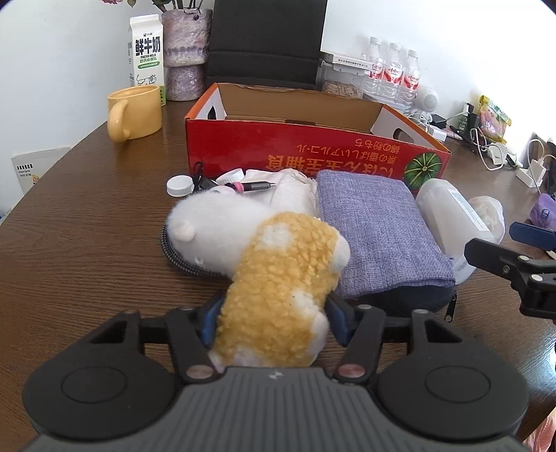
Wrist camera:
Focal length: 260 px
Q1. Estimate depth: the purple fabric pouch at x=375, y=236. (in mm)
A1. 178 millimeters.

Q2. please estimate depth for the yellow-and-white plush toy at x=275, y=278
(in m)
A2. 0.116 meters.

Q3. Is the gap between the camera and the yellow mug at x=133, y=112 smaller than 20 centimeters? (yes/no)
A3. No.

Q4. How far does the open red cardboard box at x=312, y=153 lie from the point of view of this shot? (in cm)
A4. 26.7 centimeters.

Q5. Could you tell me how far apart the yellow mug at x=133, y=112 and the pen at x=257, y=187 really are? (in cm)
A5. 26.9 centimeters.

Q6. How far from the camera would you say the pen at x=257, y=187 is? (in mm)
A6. 235 millimeters.

